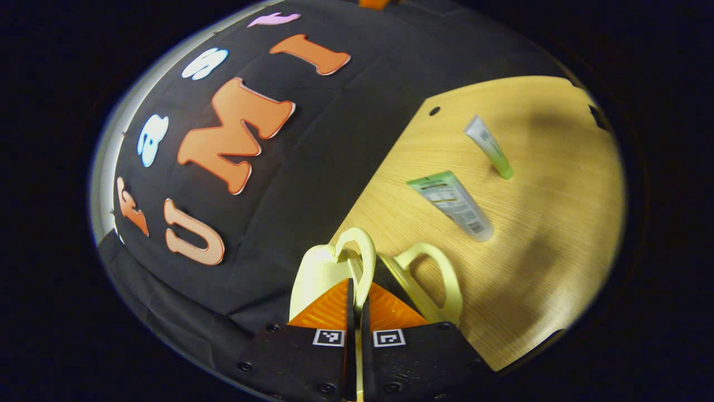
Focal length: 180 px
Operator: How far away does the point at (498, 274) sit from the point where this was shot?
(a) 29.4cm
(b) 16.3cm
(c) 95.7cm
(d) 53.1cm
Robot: (b) 16.3cm
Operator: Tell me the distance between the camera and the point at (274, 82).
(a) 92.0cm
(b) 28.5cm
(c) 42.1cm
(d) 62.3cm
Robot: (c) 42.1cm
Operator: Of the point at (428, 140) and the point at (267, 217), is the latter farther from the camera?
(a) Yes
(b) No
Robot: (a) Yes
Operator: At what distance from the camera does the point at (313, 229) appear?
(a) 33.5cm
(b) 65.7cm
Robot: (b) 65.7cm
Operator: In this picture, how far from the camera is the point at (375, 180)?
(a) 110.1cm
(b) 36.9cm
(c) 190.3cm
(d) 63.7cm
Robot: (d) 63.7cm
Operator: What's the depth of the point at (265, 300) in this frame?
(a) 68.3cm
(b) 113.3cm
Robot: (a) 68.3cm
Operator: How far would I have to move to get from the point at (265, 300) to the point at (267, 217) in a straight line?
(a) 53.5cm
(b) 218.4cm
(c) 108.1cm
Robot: (a) 53.5cm
